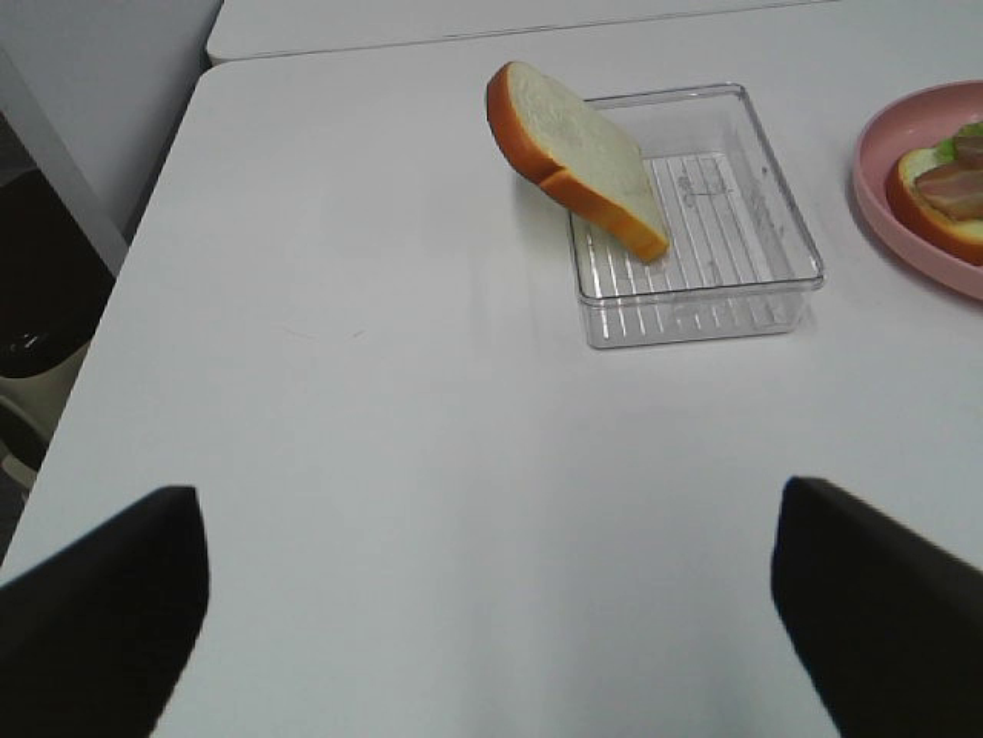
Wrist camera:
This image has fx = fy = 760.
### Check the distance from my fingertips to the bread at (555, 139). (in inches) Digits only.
14.0

